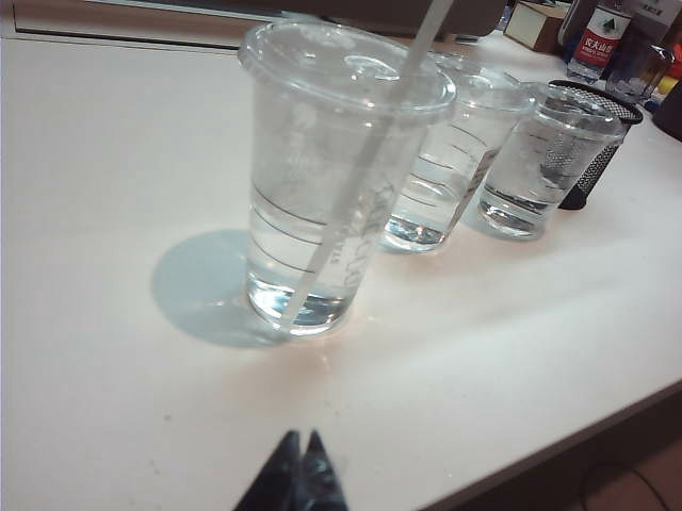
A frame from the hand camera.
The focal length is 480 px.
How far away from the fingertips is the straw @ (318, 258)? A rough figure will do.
Approx. 16 cm.

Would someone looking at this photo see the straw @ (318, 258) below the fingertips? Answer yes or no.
No.

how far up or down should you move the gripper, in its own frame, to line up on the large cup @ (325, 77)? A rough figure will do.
Up: 5 cm.

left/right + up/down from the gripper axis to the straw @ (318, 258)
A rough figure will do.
Left: 1 cm; down: 5 cm.

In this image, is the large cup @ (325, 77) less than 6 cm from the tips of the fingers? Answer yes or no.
No.

